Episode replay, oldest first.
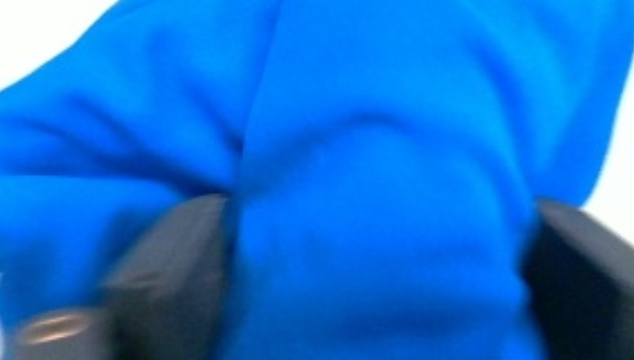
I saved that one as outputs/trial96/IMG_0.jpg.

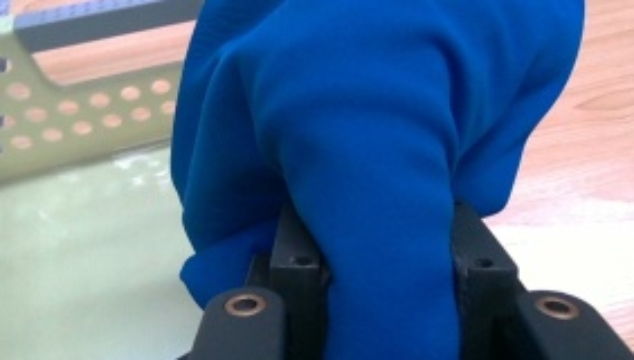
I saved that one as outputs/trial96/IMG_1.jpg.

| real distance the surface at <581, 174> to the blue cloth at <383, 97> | 219 millimeters. |
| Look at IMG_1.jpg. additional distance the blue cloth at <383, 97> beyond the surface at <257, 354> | 22 millimeters. |
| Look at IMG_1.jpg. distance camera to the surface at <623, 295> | 223 millimeters. |
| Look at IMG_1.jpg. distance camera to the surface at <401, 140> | 81 millimeters. |
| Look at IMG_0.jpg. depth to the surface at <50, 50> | 125 millimeters. |
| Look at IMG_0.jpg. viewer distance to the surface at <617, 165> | 112 millimeters. |
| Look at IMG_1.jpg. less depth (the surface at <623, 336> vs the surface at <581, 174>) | The surface at <623, 336>. |
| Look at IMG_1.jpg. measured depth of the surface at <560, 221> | 243 millimeters. |
